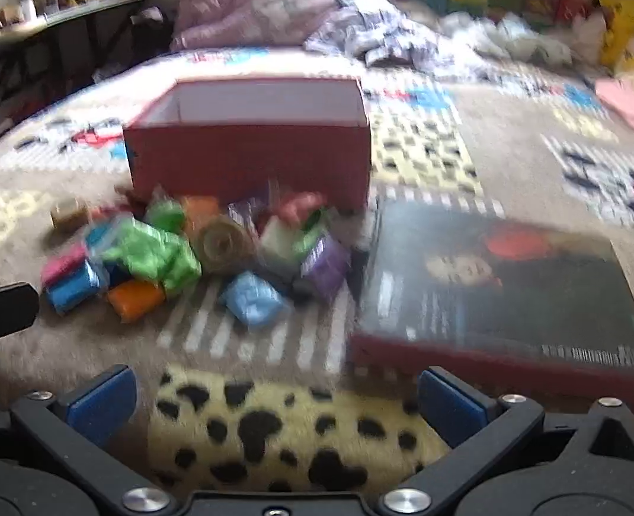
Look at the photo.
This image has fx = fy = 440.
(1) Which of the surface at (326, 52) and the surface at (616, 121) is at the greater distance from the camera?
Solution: surface at (326, 52)
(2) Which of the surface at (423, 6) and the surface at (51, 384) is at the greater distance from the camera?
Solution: surface at (423, 6)
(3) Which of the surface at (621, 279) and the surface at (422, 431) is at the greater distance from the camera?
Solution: surface at (621, 279)
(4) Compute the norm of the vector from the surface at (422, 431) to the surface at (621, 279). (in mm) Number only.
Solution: 272
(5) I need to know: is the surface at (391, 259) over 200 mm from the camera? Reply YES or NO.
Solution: YES
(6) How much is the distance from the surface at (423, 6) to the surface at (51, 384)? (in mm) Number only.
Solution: 1887
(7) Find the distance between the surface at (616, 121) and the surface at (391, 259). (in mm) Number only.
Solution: 945
